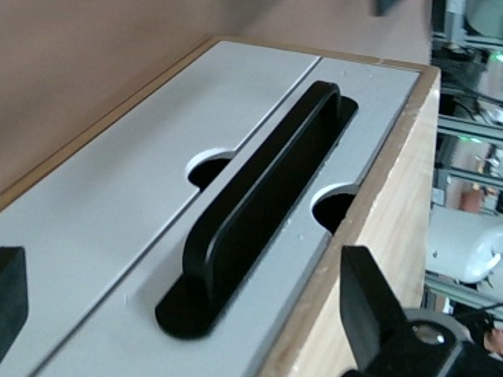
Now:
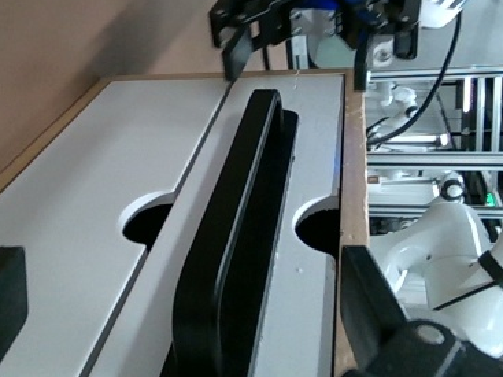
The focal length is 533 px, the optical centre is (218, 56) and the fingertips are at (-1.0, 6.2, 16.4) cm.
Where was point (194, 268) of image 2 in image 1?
[210, 216]
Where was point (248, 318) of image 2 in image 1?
[246, 261]
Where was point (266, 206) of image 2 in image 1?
[297, 180]
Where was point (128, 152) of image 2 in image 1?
[211, 110]
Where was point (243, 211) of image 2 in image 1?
[262, 183]
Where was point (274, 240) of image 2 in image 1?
[290, 209]
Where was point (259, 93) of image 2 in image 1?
[318, 84]
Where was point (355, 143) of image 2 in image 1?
[396, 142]
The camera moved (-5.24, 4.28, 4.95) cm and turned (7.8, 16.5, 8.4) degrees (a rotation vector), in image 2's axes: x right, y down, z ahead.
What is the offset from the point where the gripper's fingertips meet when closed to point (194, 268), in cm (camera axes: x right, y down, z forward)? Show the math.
In image 1: (210, 216)
Lens distortion: small
With the camera's turn undone = (210, 216) rotated by (-7.8, -16.5, -8.4) degrees = (79, 319)
Disparity in x = 79 − 194 = -115 px
Pixels from centre = 79 − 218 = -139 px
Depth = (focal length × move right − pixels from centre × move ahead) ÷ disparity = (533 × (-5.24) − (-139) × 4.95) ÷ (-115) = (-2792.92 − (-688.05)) ÷ (-115) = -2104.87 ÷ (-115) = 18.3 cm
Right of the camera = (x − centre x) × depth ÷ focal length = (194 − 218) × 18.3 ÷ 533 = -0.8 cm
Down from the camera = (y − centre y) × depth ÷ focal length = (268 − 56) × 18.3 ÷ 533 = 7.3 cm
Offset = (right, down, depth) − fingertips = (-0.8, 7.3, 18.3) − (-1.0, 6.2, 16.4) = (0.2, 1.1, 1.9) cm
Is that point where the fingertips would close? no
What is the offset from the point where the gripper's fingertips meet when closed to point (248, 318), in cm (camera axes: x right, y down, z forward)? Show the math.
In image 1: (246, 261)
Lens distortion: small
With the camera's turn undone = (246, 261) rotated by (-7.8, -16.5, -8.4) degrees = (126, 359)
Disparity in x = 126 − 248 = -122 px
Pixels from centre = 126 − 218 = -92 px
Depth = (focal length × move right − pixels from centre × move ahead) ÷ disparity = (533 × (-5.24) − (-92) × 4.95) ÷ (-122) = (-2792.92 − (-455.4)) ÷ (-122) = -2337.52 ÷ (-122) = 19.2 cm
Right of the camera = (x − centre x) × depth ÷ focal length = (248 − 218) × 19.2 ÷ 533 = 1.1 cm
Down from the camera = (y − centre y) × depth ÷ focal length = (318 − 56) × 19.2 ÷ 533 = 9.4 cm
Offset = (right, down, depth) − fingertips = (1.1, 9.4, 19.2) − (-1.0, 6.2, 16.4) = (2.1, 3.2, 2.8) cm
Is that point where the fingertips would close? no
